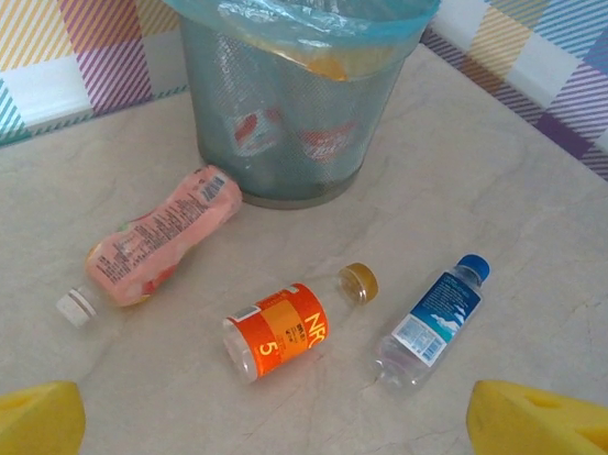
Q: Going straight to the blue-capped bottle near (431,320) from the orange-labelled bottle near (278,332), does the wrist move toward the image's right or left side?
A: right
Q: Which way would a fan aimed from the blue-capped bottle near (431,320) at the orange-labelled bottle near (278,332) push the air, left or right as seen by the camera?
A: left
